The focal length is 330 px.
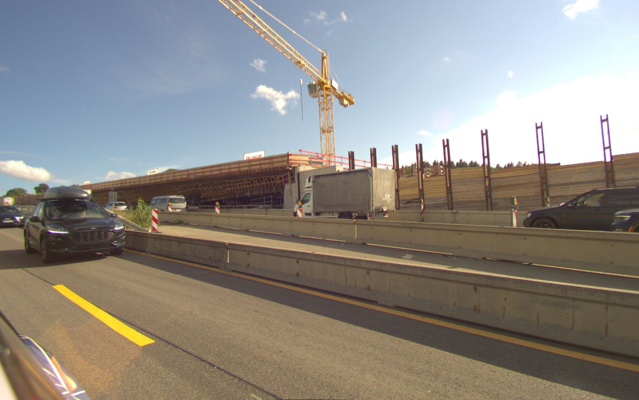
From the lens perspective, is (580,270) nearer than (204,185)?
Yes

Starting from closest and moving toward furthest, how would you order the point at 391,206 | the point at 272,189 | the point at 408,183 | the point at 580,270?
the point at 580,270
the point at 391,206
the point at 408,183
the point at 272,189

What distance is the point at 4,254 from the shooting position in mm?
10538

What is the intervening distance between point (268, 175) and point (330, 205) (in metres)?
17.6

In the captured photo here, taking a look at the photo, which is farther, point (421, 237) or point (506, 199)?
point (506, 199)

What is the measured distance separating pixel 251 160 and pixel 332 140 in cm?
3209

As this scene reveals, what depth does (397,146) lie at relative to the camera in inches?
1034

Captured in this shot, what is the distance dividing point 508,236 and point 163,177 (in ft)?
161

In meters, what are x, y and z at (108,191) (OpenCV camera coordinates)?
(-38.87, -1.31, 62.56)

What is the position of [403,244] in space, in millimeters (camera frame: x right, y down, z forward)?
(2635, 1313, 9843)

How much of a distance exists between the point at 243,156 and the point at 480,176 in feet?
81.5

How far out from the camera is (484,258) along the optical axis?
315 inches

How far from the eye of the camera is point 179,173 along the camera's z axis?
46.0 meters

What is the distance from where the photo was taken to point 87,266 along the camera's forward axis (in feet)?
26.8

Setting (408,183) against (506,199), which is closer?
(408,183)

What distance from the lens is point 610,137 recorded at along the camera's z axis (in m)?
18.1

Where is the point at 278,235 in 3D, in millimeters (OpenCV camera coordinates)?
(-1625, 1610, 15044)

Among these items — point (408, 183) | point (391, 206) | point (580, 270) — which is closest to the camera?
point (580, 270)

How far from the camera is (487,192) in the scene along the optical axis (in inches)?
862

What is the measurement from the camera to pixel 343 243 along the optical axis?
11.7 m

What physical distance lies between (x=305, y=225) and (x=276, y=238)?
1311 mm

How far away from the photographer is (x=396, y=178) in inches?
730

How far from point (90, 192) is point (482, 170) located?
60388mm
